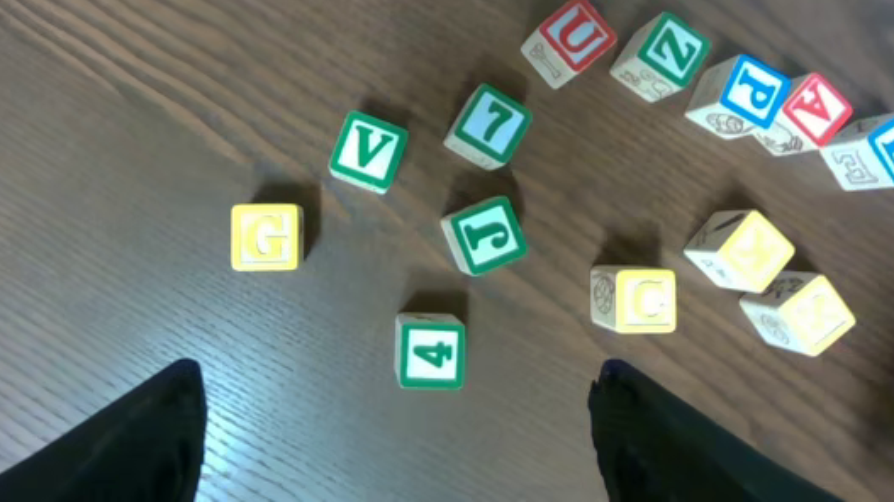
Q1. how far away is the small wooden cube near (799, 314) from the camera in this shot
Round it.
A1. roughly 27 cm

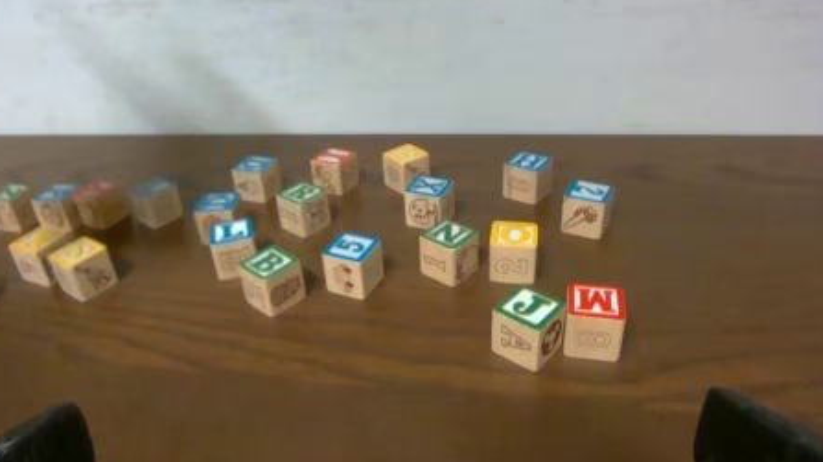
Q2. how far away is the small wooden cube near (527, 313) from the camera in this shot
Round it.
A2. roughly 32 cm

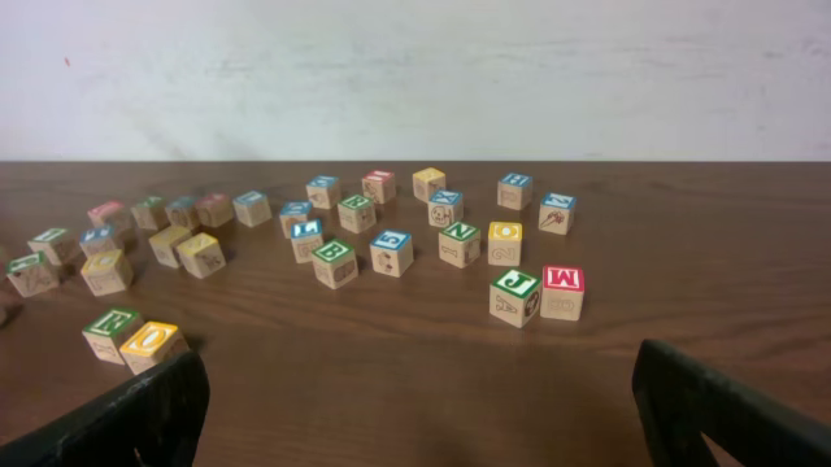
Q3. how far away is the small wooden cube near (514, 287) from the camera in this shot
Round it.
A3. roughly 32 cm

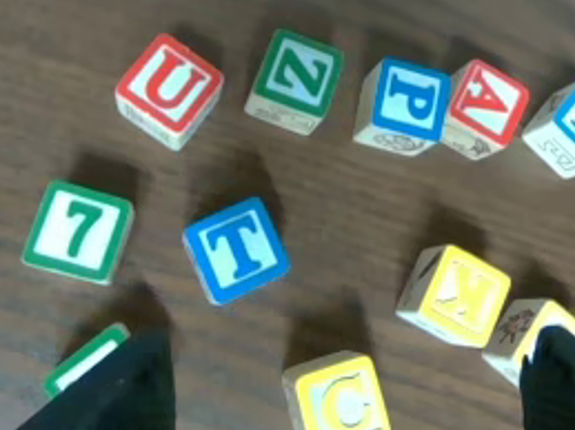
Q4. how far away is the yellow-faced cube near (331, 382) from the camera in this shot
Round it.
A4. roughly 26 cm

